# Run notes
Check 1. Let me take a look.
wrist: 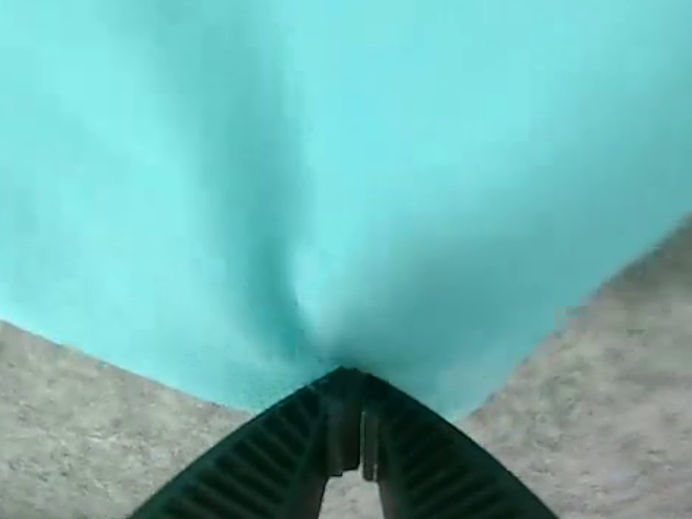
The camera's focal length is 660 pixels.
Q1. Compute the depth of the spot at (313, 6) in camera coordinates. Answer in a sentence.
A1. The spot at (313, 6) is at a depth of 104 millimetres.

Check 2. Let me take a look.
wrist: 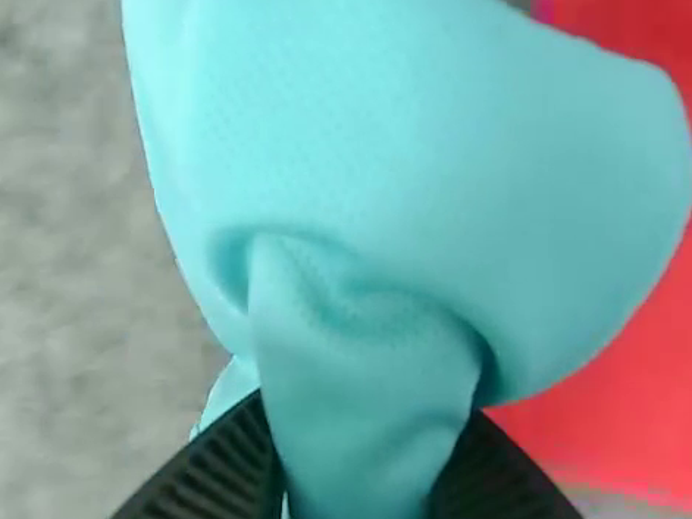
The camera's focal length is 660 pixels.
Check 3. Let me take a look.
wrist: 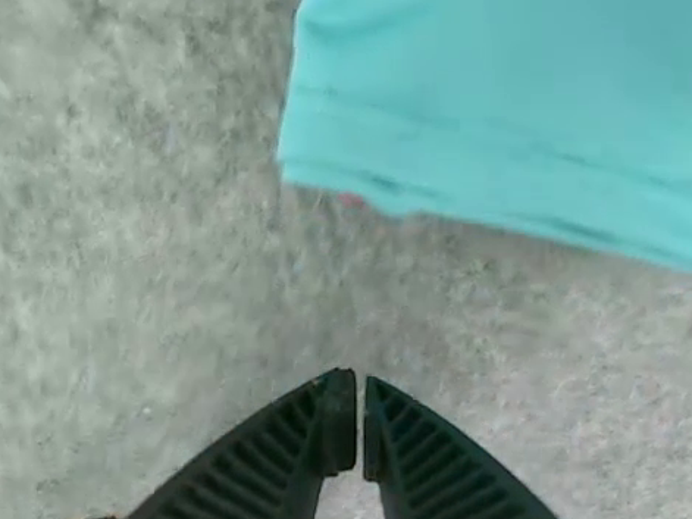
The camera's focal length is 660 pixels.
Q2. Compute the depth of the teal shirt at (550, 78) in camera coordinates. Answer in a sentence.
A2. The camera's distance to the teal shirt at (550, 78) comes out to 170 millimetres.

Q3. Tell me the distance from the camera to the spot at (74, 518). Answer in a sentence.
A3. The camera's distance to the spot at (74, 518) comes out to 272 millimetres.

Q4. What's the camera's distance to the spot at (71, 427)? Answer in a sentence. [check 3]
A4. The spot at (71, 427) sits 259 millimetres from the camera.

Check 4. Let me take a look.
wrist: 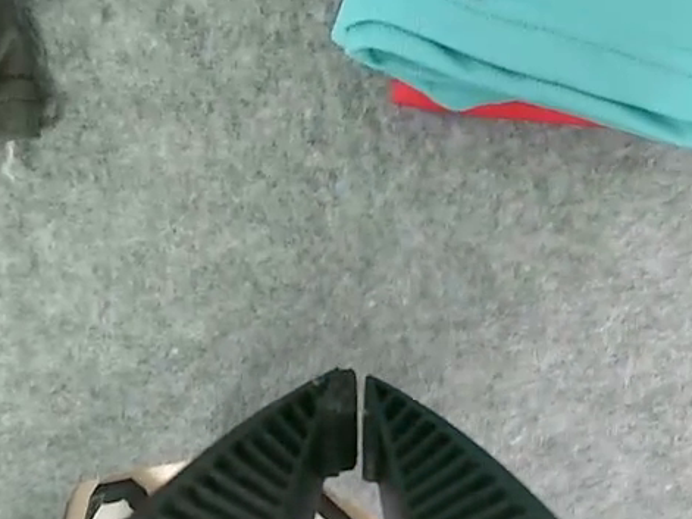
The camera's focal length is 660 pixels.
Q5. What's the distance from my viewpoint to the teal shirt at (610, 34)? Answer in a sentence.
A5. The z-distance from the camera to the teal shirt at (610, 34) is 168 millimetres.

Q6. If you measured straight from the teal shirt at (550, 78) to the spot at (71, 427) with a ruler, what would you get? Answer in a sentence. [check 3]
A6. Measured in 3D, the distance from the teal shirt at (550, 78) to the spot at (71, 427) is 211 millimetres.

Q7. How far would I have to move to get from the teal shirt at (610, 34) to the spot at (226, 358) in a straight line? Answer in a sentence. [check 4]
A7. The Euclidean distance from the teal shirt at (610, 34) to the spot at (226, 358) measures 159 millimetres.

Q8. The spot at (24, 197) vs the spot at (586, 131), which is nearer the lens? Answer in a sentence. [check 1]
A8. In the comparison between the spot at (24, 197) and the spot at (586, 131), the closer to the camera is the spot at (586, 131).

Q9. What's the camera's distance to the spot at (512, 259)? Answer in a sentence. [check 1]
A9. The camera is separated from the spot at (512, 259) by 123 millimetres.

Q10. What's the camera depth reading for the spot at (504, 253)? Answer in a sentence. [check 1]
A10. From where the picture was taken, the spot at (504, 253) is about 122 millimetres away.

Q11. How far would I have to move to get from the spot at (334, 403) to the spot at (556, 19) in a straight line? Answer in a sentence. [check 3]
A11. From the spot at (334, 403) to the spot at (556, 19) it is 113 millimetres.

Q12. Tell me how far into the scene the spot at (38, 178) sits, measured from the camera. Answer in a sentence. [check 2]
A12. Measured from the camera, the spot at (38, 178) is 217 millimetres away.

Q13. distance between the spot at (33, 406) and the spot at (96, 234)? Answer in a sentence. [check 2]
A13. The segment joining the spot at (33, 406) and the spot at (96, 234) has a length of 63 millimetres.

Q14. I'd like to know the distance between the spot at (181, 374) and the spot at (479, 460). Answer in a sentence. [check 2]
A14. The distance from the spot at (181, 374) to the spot at (479, 460) is 148 millimetres.

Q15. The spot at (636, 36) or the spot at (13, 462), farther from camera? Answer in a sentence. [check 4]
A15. Of the spot at (636, 36) and the spot at (13, 462), the one with the larger depth is the spot at (13, 462).

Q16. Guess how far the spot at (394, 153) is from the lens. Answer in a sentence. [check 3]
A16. The camera sees the spot at (394, 153) at a depth of 173 millimetres.

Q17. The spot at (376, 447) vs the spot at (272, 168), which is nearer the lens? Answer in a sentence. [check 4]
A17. Checking the spot at (376, 447) against the spot at (272, 168), the one with less depth is the spot at (376, 447).

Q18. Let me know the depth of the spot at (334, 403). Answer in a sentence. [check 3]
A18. Relative to the camera, the spot at (334, 403) sits at a depth of 122 millimetres.

